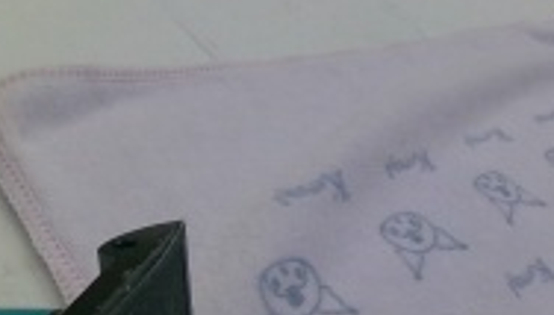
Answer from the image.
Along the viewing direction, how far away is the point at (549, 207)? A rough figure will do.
Approximately 240mm.
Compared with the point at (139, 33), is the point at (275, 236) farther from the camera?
No.
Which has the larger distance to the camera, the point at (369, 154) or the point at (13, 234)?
The point at (369, 154).
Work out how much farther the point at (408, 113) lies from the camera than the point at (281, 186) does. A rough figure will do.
Approximately 61mm.
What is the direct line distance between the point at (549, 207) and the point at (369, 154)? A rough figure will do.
Approximately 74mm.
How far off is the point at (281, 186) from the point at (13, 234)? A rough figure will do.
Approximately 80mm.
